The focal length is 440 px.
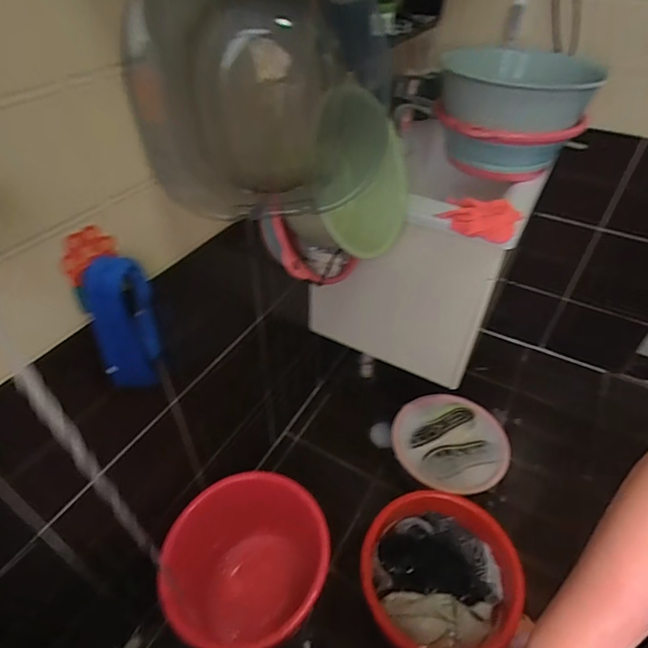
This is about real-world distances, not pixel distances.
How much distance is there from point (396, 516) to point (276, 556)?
0.391m

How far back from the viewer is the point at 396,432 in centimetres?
141.2

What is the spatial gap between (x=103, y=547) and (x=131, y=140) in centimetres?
75.2

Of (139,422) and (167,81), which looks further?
(139,422)

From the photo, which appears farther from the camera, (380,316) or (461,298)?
(380,316)

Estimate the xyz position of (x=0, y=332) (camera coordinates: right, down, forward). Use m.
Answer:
(-0.510, 0.013, 0.696)

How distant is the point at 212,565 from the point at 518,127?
1.319 m

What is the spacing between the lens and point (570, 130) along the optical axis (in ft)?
3.195

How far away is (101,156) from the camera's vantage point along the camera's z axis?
23.43 inches

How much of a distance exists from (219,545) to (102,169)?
3.283 ft

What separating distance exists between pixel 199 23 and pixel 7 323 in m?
0.531

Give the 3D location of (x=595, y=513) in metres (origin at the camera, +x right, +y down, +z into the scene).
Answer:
(0.841, 0.588, 1.369)

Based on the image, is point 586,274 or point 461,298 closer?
point 461,298

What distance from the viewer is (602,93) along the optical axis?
1134mm

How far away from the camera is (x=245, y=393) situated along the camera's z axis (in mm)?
1344

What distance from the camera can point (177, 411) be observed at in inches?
38.12

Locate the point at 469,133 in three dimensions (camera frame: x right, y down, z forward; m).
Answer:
(0.331, -0.433, 1.005)

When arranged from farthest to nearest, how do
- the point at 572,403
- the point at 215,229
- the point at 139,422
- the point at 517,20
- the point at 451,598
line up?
the point at 572,403 > the point at 517,20 > the point at 451,598 > the point at 139,422 > the point at 215,229

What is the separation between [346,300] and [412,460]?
0.567 meters

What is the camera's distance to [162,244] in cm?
70.3

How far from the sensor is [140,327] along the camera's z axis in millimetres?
704

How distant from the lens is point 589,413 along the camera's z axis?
64.06 inches

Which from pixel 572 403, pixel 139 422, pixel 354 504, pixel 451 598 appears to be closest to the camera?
pixel 139 422
